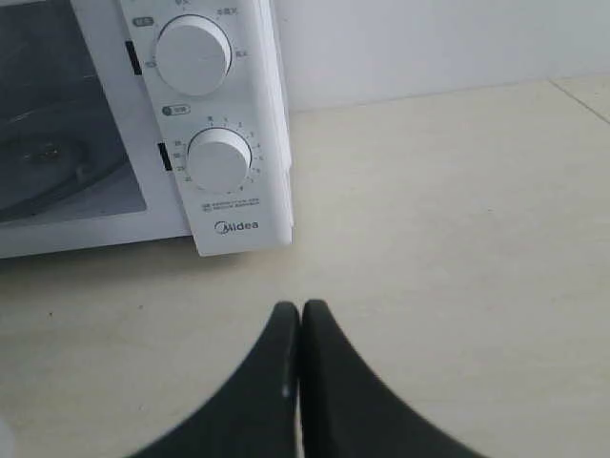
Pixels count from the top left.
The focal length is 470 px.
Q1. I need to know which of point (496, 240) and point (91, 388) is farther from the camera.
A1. point (496, 240)

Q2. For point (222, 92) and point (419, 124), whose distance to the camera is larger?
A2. point (419, 124)

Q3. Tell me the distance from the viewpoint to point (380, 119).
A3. about 24.6 in

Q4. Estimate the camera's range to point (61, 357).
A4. about 13.9 in

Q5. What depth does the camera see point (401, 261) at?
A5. about 15.5 in

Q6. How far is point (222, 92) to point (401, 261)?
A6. about 7.8 in

